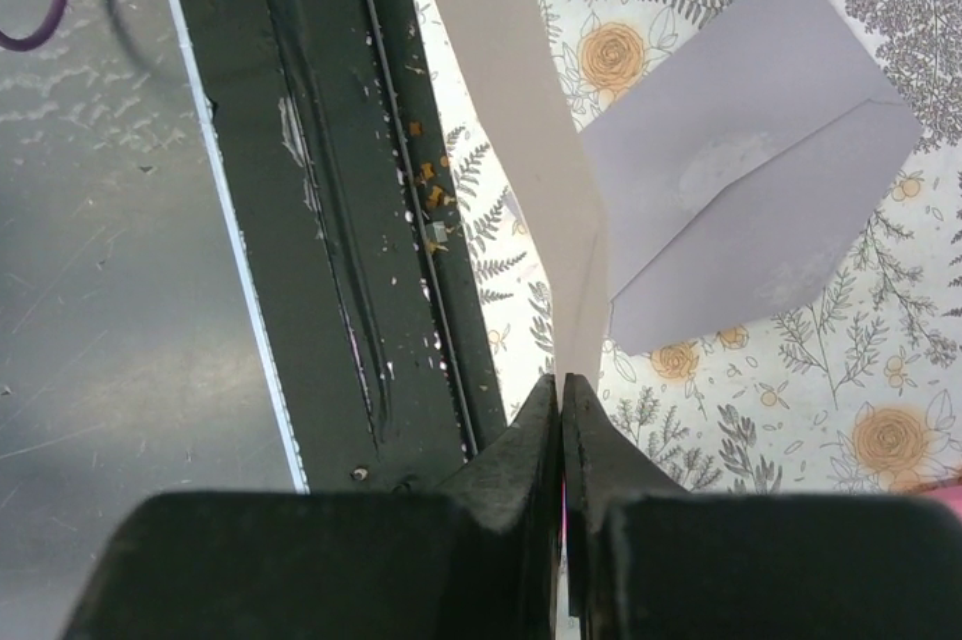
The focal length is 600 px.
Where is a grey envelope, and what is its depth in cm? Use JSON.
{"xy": [746, 152], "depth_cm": 35.8}
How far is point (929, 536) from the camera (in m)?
0.032
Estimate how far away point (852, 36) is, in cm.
34.5
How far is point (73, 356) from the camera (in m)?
0.432
